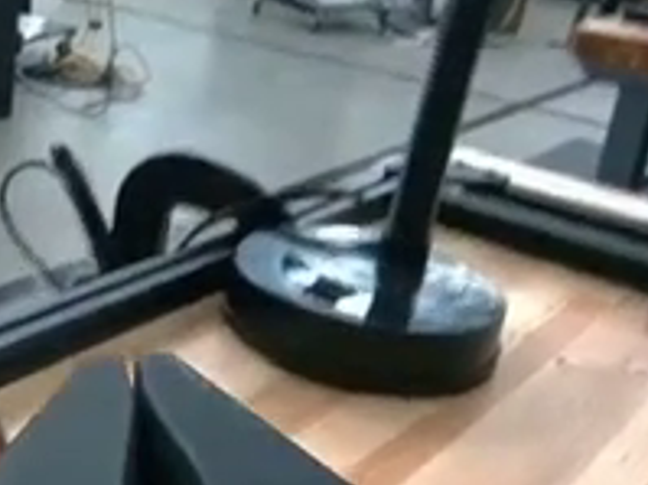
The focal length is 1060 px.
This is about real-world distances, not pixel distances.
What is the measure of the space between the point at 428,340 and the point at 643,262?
0.219 meters

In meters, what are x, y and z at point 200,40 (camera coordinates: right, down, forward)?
(-0.609, -0.987, 5.170)

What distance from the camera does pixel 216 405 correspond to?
0.091 meters

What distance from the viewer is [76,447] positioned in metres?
0.079

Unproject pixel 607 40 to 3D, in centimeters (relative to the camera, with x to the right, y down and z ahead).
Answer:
(39.3, -29.3, 166.7)

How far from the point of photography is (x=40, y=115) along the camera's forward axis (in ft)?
12.499

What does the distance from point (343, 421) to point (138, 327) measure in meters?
0.106

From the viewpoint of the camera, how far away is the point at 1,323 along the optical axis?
42.5 cm

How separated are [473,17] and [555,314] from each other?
16.7cm

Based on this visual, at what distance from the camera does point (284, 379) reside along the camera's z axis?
0.469m

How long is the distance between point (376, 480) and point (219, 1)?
539.8 cm

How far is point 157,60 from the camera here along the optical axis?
15.444 feet

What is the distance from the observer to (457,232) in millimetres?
688

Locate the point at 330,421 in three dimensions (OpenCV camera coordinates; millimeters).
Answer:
(1, 73, 444)

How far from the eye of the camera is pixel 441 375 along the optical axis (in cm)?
48.1

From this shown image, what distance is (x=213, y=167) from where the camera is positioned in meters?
0.577
